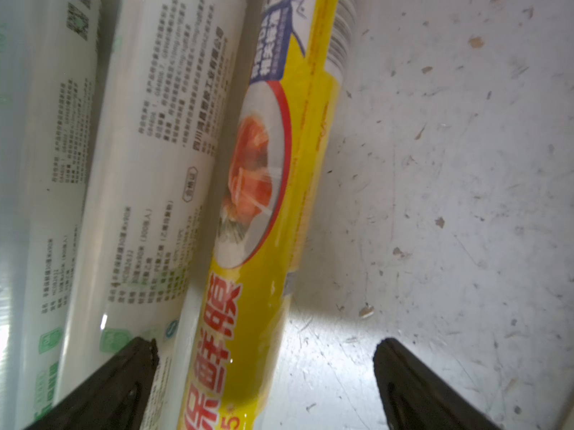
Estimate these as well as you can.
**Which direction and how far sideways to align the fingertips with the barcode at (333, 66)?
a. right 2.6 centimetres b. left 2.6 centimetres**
a

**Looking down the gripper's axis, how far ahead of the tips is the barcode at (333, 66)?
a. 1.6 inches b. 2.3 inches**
a

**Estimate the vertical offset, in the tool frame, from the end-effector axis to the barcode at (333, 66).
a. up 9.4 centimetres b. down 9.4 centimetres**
a

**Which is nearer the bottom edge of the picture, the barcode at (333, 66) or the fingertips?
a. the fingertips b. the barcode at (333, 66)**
a

